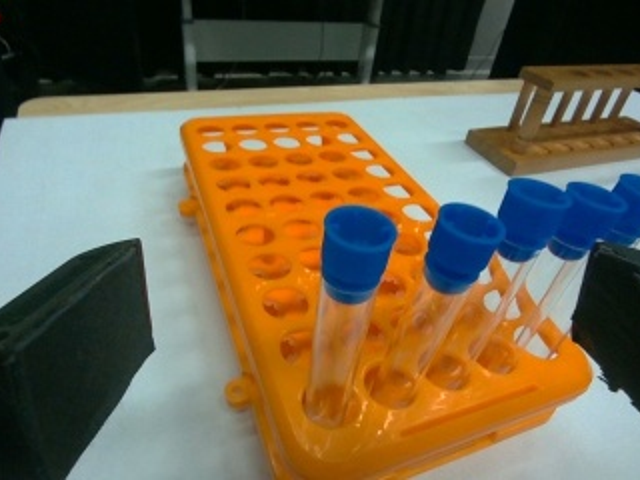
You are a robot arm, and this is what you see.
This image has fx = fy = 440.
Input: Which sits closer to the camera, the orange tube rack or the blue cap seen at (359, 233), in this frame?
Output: blue cap
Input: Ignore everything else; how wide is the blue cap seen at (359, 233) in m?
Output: 0.014
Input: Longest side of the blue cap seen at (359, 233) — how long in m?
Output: 0.022
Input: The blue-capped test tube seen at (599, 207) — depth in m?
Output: 0.117
